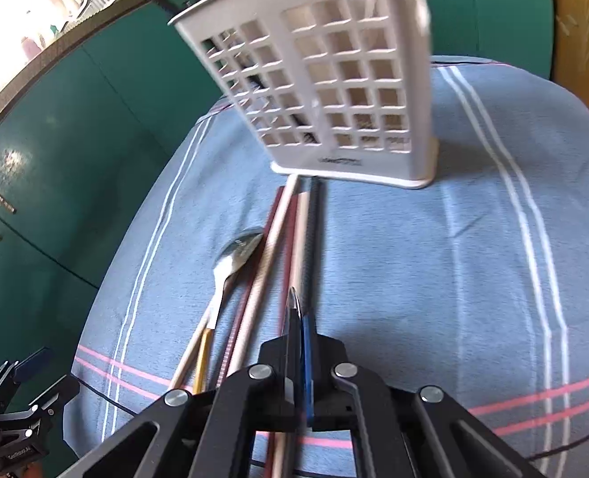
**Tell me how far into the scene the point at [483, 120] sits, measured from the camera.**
17.9 cm.

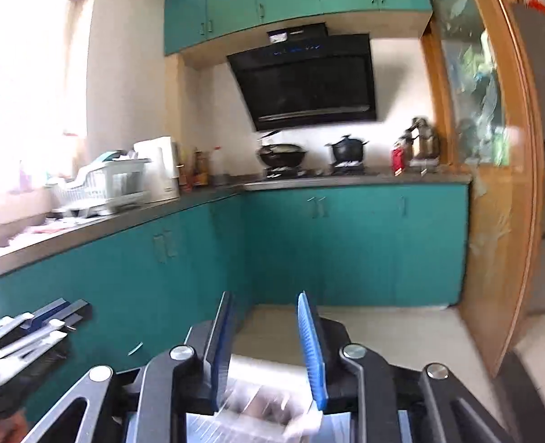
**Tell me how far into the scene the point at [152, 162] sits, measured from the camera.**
98.7 cm.

